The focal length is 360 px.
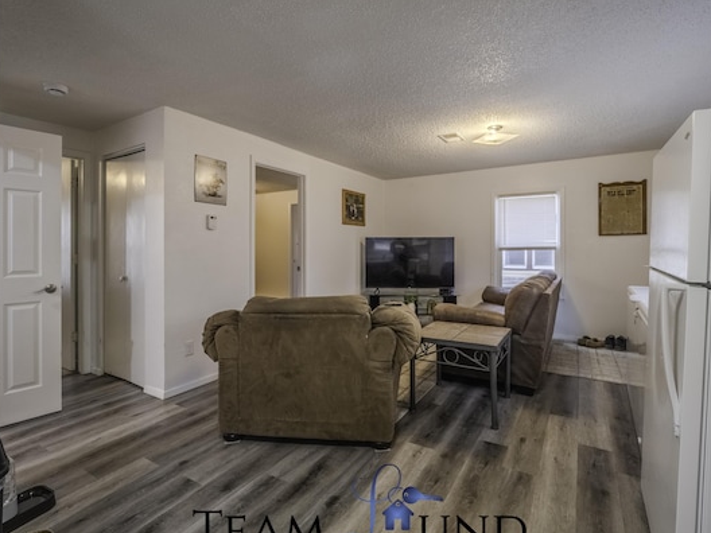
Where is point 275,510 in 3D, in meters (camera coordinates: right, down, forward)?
(-0.37, 1.12, 1.72)

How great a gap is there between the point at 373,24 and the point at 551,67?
1207 mm

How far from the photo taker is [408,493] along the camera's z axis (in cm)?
182

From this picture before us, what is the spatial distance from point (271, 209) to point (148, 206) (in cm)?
415

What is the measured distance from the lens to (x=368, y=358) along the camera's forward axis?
2115 mm

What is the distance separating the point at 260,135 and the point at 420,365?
9.41 ft

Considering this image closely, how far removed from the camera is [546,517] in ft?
5.43

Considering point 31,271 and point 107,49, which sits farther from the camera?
point 31,271

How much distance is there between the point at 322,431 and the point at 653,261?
6.51 ft

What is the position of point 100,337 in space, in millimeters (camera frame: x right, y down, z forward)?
(-2496, 681, 3560)

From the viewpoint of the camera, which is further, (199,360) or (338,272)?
(338,272)

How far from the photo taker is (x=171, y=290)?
116 inches

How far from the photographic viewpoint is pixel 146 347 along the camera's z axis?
10.1 feet

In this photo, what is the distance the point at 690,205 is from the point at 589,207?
13.3ft

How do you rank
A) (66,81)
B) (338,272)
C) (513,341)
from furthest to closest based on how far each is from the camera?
(338,272) > (513,341) > (66,81)

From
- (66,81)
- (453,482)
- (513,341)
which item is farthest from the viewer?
(513,341)

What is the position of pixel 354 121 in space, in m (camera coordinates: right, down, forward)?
(0.00, -1.32, 3.14)

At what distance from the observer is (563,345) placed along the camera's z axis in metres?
4.50

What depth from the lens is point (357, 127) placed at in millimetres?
3286

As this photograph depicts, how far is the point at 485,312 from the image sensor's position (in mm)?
3021

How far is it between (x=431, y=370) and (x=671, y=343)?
2.47 meters

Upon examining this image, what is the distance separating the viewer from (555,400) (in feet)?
9.45

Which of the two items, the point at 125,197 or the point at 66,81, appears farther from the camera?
the point at 125,197
